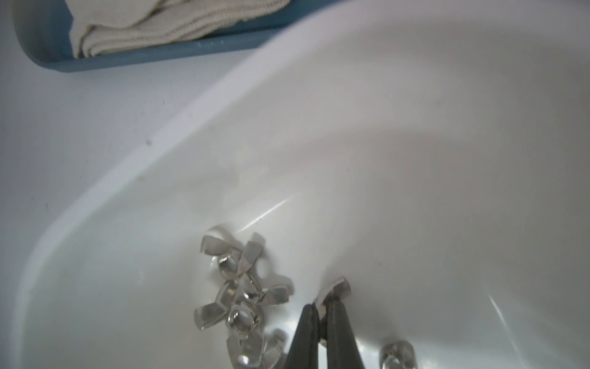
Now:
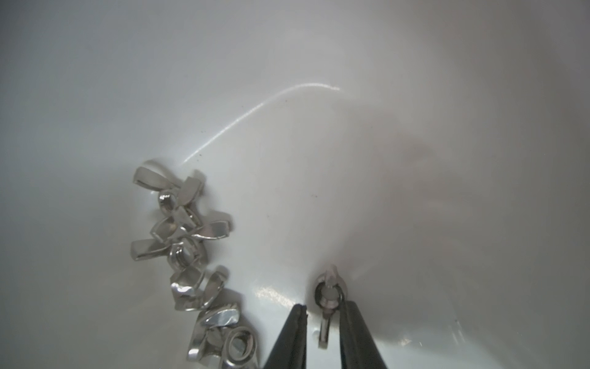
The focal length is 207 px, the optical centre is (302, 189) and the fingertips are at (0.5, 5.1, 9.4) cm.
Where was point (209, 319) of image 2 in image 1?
out of view
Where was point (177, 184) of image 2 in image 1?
[237, 248]
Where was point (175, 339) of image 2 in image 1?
out of view
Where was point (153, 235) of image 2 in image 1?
[216, 302]
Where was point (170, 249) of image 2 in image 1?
[229, 313]
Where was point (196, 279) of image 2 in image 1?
[259, 348]
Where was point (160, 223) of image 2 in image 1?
[223, 290]
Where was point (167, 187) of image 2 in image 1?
[227, 251]
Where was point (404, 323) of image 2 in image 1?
out of view
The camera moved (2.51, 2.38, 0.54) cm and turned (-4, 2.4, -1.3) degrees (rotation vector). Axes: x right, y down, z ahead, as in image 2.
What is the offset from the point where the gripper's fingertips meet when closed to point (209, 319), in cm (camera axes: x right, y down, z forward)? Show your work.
In image 1: out of view, so can't triangulate
Depth by eye ≈ 10.7 cm
Right of the camera ≈ -4.9 cm
Down from the camera ≈ 6.2 cm
Offset = (right, down, depth) - fingertips = (-4.9, 6.2, 10.7) - (0.5, 5.1, 9.4) = (-5.4, 1.1, 1.3) cm
Between the fingers? no
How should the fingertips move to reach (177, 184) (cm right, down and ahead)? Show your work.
In image 1: (237, 248)
Lens distortion: small
With the camera's turn undone = (237, 248) rotated by (4, -2.4, 1.3) degrees = (227, 232)
Shift in x = 227 - 177 = 50 px
Pixels from centre = 227 - 302 = -75 px
Depth = (focal length * move right - pixels from centre * move ahead) / shift = (207 * 2.51 - (-75) * 0.54) / 50 = (519.57 - (-40.5)) / 50 = 560.07 / 50 = 11.2 cm
Right of the camera = (x - centre x) * depth / focal length = (177 - 302) * 11.2 / 207 = -6.8 cm
Down from the camera = (y - centre y) * depth / focal length = (184 - 189) * 11.2 / 207 = -0.3 cm
Offset = (right, down, depth) - fingertips = (-6.8, -0.3, 11.2) - (0.5, 5.1, 9.4) = (-7.3, -5.4, 1.8) cm
Between the fingers? no
